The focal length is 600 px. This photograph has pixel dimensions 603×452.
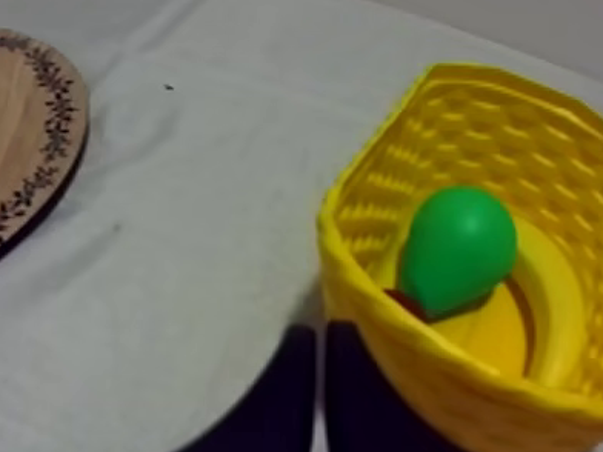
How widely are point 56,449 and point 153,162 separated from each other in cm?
20.2

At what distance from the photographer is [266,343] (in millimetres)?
308

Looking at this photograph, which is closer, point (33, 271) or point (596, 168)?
point (33, 271)

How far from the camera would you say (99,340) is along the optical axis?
290mm

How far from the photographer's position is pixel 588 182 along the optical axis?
0.353 meters

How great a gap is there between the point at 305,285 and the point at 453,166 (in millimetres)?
129

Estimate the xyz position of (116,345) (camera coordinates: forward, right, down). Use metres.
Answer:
(0.290, -0.094, 0.061)

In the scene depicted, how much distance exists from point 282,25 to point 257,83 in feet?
0.338

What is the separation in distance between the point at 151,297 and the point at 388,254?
0.136 m

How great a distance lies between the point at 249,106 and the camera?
1.456 ft

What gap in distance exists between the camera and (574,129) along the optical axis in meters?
0.342

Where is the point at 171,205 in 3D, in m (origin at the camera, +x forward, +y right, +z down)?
(0.362, -0.080, -0.012)

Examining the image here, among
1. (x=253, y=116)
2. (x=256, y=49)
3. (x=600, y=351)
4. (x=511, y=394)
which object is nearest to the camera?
(x=511, y=394)

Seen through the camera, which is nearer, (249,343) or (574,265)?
(249,343)

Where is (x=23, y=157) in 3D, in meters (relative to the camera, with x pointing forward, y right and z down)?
(0.357, -0.181, -0.043)

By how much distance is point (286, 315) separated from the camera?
12.68 inches

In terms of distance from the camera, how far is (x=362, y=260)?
314 millimetres

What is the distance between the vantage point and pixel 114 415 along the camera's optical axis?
264 millimetres

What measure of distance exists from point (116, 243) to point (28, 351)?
0.277 feet

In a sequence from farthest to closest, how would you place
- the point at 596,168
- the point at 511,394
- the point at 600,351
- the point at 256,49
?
the point at 256,49, the point at 596,168, the point at 600,351, the point at 511,394

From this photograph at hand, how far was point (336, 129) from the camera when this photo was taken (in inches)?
17.35

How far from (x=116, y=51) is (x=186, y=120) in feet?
0.366
